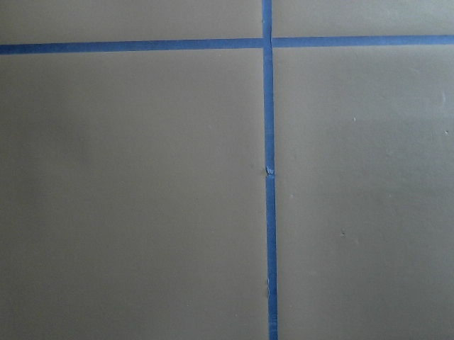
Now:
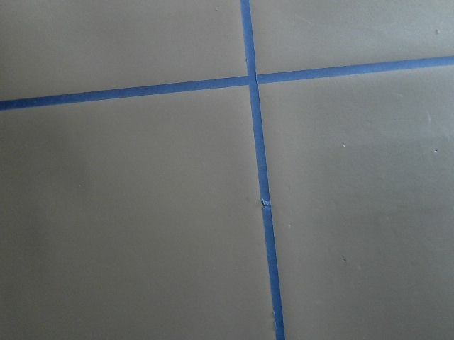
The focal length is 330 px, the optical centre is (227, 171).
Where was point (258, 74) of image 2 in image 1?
[274, 37]
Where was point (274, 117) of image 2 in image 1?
[286, 84]
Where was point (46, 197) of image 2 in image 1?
[46, 149]
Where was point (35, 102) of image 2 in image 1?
[38, 48]
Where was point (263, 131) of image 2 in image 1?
[273, 97]
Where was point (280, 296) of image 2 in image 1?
[276, 264]
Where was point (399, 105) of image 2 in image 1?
[414, 82]
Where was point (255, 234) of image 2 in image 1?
[256, 202]
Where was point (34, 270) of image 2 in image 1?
[31, 221]
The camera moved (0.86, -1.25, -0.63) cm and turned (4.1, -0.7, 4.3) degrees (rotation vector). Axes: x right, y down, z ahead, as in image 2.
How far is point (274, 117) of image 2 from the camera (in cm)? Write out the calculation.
In image 1: (286, 84)
Lens distortion: small
Without the rotation = (286, 84) rotated by (-4.1, 0.7, -4.3) degrees = (283, 104)
Shift in y = 104 - 117 = -13 px
Pixels from centre = 104 - 171 = -67 px
Depth = (focal length * move down - pixels from centre * move ahead) / shift = (330 * (-1.25) - (-67) * (-0.63)) / (-13) = (-412.5 - 42.21) / (-13) = -454.71 / (-13) = 35.0 cm
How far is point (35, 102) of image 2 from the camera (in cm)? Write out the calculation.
In image 1: (38, 48)
Lens distortion: small
Without the rotation = (38, 48) rotated by (-4.1, 0.7, -4.3) degrees = (40, 89)
Shift in y = 89 - 102 = -13 px
Pixels from centre = 89 - 171 = -82 px
Depth = (focal length * move down - pixels from centre * move ahead) / shift = (330 * (-1.25) - (-82) * (-0.63)) / (-13) = (-412.5 - 51.66) / (-13) = -464.16 / (-13) = 35.7 cm
